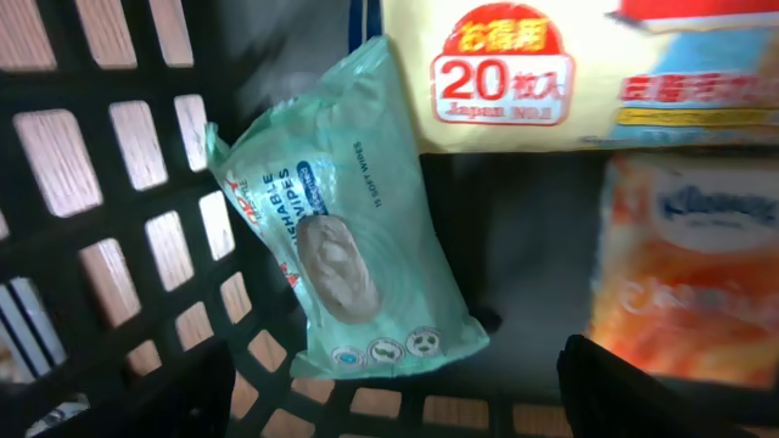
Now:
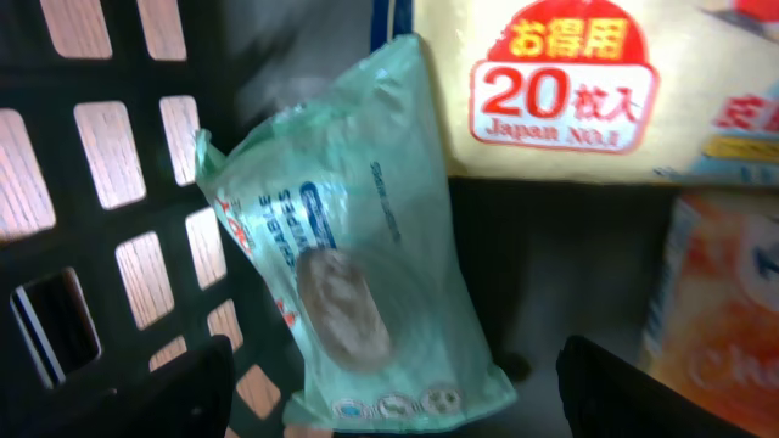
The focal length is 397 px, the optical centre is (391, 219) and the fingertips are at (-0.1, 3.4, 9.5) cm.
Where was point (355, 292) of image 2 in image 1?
[346, 254]
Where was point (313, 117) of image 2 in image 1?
[304, 108]
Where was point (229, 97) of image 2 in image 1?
[230, 95]
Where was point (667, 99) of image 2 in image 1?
[583, 80]
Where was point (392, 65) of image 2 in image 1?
[367, 61]
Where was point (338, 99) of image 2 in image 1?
[325, 92]
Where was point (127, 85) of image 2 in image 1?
[147, 87]
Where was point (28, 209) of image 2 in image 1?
[76, 190]
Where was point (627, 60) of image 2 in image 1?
[550, 50]
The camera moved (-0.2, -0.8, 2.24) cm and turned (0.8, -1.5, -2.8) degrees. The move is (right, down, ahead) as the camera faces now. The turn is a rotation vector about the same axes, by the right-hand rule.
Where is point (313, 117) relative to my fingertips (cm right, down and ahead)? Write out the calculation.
Match in image 1: (304, 108)
Lens distortion: small
Corrected for the turn = (304, 108) rotated by (-0.8, 1.5, 2.8) degrees = (320, 111)
Shift in x = 320 - 313 = 7 px, too small to triangulate
Depth by eye: about 10.5 cm
Right of the camera = (x - centre x) * depth / focal length = (313 - 391) * 10.5 / 397 = -2.1 cm
Down from the camera = (y - centre y) * depth / focal length = (117 - 219) * 10.5 / 397 = -2.7 cm
From the fingertips = (right, down, depth) - fingertips = (-2.1, -2.7, 10.5) - (-0.1, 3.4, 9.5) = (-2.0, -6.1, 1.0) cm
Would the fingertips close on that exact spot? no
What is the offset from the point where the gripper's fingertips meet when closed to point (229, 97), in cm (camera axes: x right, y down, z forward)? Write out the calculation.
Match in image 1: (230, 95)
Lens distortion: small
Corrected for the turn = (230, 95) rotated by (-0.8, 1.5, 2.8) degrees = (249, 95)
Shift in x = 249 - 229 = 20 px
Pixels from centre = 249 - 391 = -142 px
Depth = (focal length * move right - pixels from centre * move ahead) / shift = (397 * (-0.2) - (-142) * 2.24) / 20 = (-79.4 - (-318.08)) / 20 = 238.68 / 20 = 11.9 cm
Right of the camera = (x - centre x) * depth / focal length = (229 - 391) * 11.9 / 397 = -4.9 cm
Down from the camera = (y - centre y) * depth / focal length = (97 - 219) * 11.9 / 397 = -3.7 cm
From the fingertips = (right, down, depth) - fingertips = (-4.9, -3.7, 11.9) - (-0.1, 3.4, 9.5) = (-4.8, -7.1, 2.4) cm
Would the fingertips close on that exact spot? no
